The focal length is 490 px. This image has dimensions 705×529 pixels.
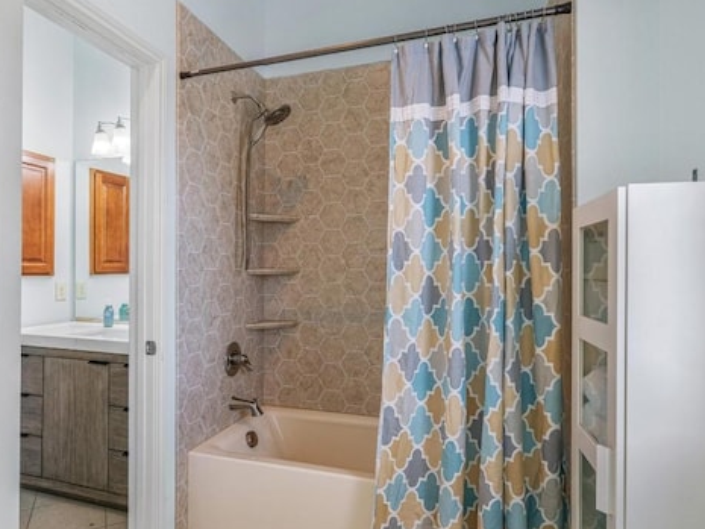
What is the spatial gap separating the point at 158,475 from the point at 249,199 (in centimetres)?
146

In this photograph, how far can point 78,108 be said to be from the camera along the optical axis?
127 inches

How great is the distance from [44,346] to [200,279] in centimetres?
107

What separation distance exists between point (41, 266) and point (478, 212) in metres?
2.73

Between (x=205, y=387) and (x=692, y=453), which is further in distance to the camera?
(x=205, y=387)

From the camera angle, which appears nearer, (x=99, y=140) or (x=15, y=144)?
(x=15, y=144)

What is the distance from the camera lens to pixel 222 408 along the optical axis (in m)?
2.39

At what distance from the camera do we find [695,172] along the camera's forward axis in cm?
131

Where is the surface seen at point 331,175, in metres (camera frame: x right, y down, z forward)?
(-0.13, -0.50, 2.73)

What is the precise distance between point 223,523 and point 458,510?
104 cm

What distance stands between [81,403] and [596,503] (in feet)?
7.83

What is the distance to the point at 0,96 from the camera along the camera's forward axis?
1102mm

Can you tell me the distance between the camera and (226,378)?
2431 mm

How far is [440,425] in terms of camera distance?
180 cm

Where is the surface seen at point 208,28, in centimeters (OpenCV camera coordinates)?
(-70, -114, 232)

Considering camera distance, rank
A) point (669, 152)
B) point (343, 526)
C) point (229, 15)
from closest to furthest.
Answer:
1. point (669, 152)
2. point (343, 526)
3. point (229, 15)

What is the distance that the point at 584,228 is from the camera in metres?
1.46

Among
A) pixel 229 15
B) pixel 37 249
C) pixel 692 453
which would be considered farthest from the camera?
pixel 37 249

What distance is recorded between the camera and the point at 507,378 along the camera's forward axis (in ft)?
5.50

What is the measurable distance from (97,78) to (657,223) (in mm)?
3385

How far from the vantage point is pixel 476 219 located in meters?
1.79

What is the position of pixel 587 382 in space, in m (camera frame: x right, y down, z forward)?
(0.67, 0.34, 1.44)

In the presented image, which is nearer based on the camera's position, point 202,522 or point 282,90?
point 202,522
